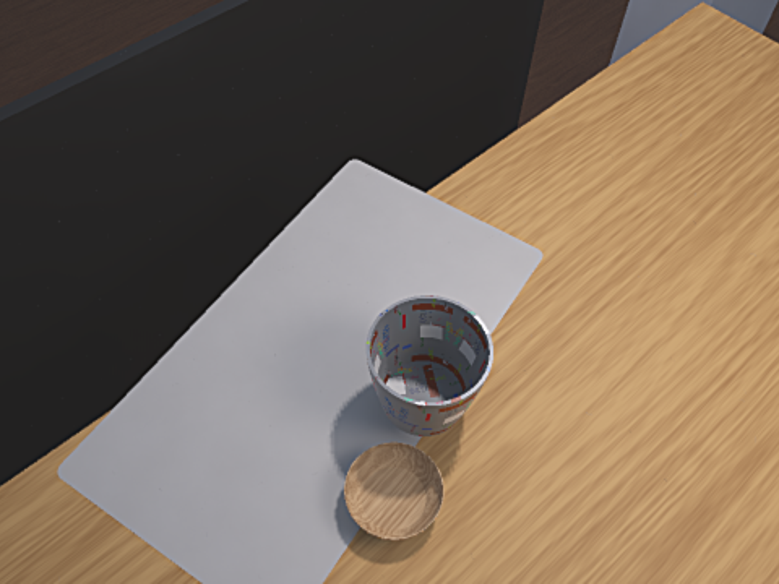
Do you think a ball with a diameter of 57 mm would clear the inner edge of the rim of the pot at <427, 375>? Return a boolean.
true

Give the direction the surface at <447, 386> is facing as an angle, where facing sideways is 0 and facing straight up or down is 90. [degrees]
90

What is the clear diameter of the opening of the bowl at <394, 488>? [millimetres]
92

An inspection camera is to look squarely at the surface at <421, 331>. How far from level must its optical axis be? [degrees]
10

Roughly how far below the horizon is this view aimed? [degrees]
55

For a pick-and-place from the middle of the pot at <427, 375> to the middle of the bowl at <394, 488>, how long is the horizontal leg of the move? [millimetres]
114

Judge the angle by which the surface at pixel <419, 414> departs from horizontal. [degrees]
83

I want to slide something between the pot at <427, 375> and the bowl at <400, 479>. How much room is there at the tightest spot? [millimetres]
17

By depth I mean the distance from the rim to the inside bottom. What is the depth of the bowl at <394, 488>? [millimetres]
24

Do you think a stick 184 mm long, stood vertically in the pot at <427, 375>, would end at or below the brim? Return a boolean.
false

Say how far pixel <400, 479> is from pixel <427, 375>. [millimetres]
118

